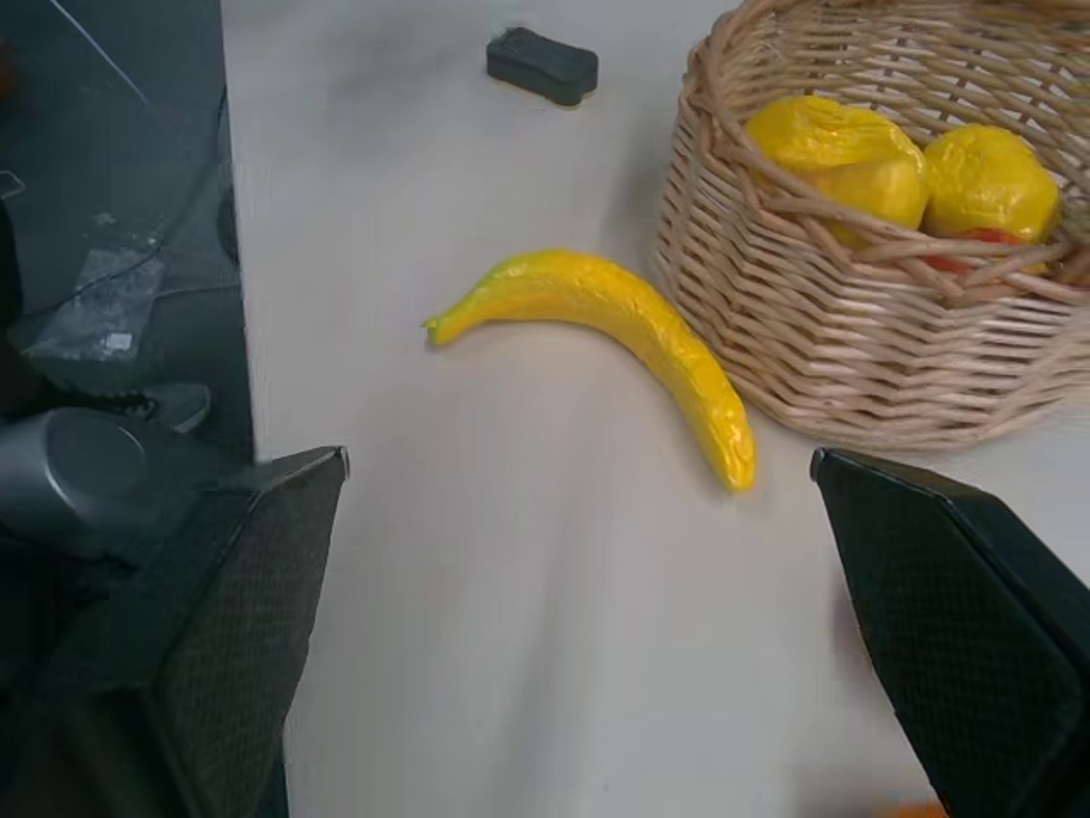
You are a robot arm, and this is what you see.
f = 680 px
Operator: I'm trying to tell which is farther from the camera, the basket or the banana.
Robot: The banana
Operator: What is the length of the small black block at its widest or tallest, whichever is longer? Round it. Spell it out.
Robot: Three inches
